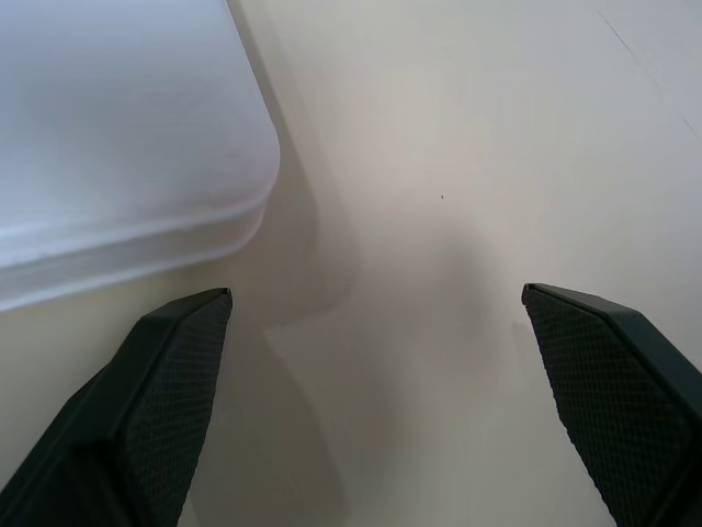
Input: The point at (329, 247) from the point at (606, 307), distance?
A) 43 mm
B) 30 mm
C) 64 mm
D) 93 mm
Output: C
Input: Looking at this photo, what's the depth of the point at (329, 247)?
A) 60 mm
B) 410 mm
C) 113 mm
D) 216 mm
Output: C
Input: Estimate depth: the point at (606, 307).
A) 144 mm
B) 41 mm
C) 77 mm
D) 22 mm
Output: C
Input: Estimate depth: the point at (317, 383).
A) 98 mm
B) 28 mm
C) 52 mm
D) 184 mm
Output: A
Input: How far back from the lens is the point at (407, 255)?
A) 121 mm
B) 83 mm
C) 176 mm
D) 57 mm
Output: A
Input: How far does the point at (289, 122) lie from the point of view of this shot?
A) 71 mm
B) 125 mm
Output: B
